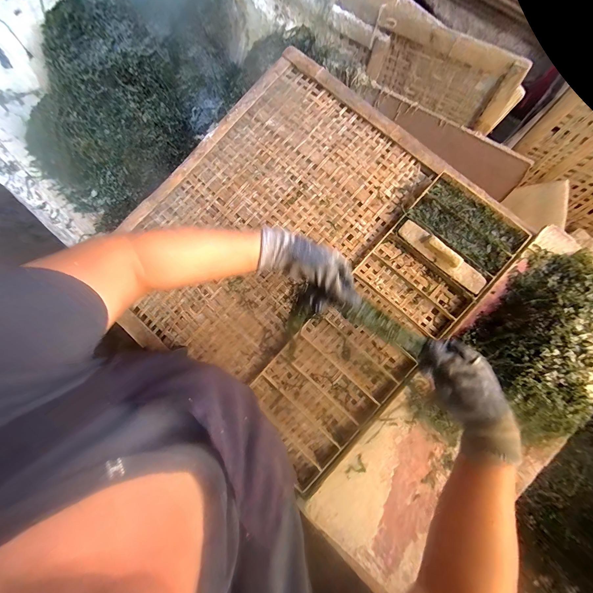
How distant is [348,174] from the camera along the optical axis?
61.5cm

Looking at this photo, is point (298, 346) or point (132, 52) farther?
point (132, 52)

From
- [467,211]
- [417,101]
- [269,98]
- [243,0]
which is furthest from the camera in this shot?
[243,0]

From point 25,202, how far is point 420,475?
1328 millimetres

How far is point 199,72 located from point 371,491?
1307 millimetres

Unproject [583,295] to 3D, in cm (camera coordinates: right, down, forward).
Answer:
(51.2, -0.2, 45.9)

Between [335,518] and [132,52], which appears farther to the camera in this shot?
[132,52]

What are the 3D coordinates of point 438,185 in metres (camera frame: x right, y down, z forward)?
(0.323, -0.254, 0.590)

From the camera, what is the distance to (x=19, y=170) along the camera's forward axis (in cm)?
81.7

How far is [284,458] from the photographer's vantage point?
0.33m

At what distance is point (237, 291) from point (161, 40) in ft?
2.92

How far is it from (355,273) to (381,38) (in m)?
0.70

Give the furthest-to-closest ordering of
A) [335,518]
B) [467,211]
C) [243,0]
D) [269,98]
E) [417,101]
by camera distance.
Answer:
[243,0] > [417,101] > [269,98] > [467,211] > [335,518]

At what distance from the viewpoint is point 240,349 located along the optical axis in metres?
0.59

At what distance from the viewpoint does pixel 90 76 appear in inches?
31.02

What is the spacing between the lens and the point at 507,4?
116.1 cm

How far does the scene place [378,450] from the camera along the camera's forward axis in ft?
1.69

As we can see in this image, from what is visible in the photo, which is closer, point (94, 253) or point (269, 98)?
point (94, 253)

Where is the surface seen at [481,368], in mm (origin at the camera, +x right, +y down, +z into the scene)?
(266, 104, 370)

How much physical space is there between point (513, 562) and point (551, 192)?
2.716 ft

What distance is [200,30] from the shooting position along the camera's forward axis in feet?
2.82

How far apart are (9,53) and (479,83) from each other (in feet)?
4.46

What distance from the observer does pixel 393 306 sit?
57.9 cm
